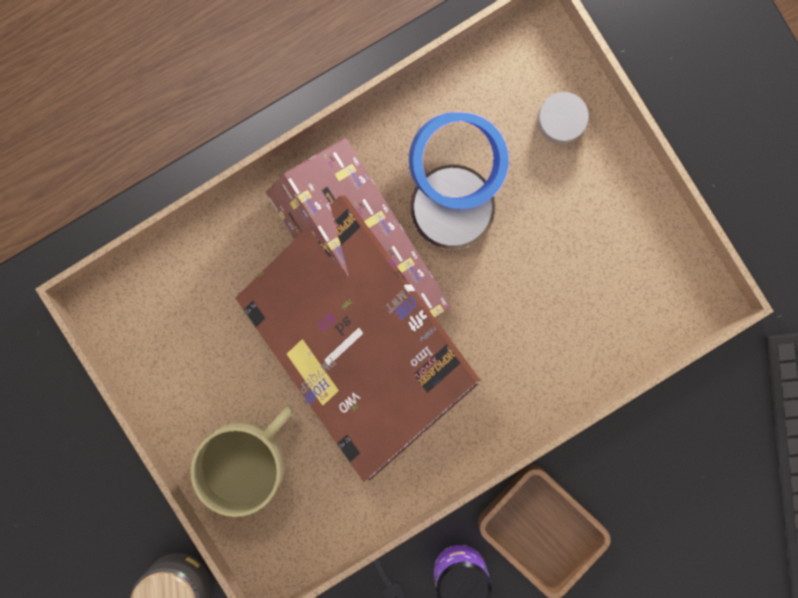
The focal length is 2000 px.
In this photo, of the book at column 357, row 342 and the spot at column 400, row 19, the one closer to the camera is the book at column 357, row 342.
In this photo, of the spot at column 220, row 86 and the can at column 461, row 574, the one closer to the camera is the can at column 461, row 574.
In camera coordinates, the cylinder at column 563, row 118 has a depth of 1.98 m.
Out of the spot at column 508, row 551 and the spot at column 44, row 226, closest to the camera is the spot at column 508, row 551.
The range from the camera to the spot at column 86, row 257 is 1.95 m.
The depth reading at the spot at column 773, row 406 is 2.02 m.
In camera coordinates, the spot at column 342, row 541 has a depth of 2.03 m.
